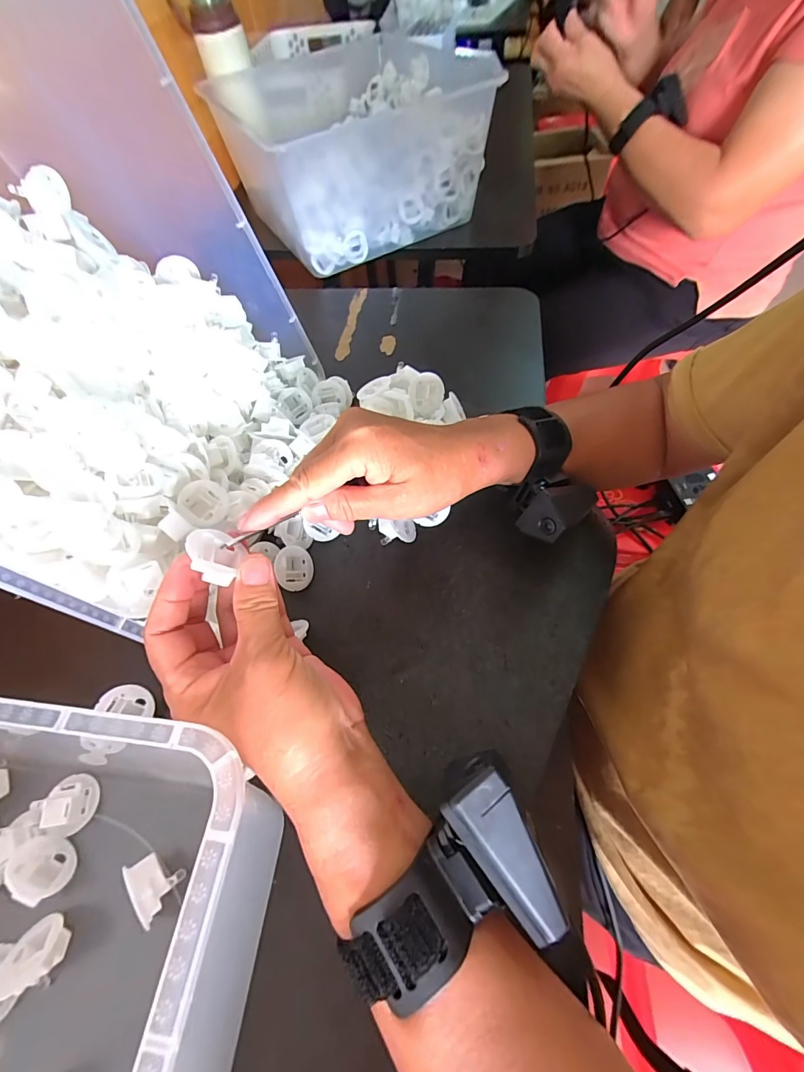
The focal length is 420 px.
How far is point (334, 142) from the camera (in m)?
0.529
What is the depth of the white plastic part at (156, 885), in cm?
22.8
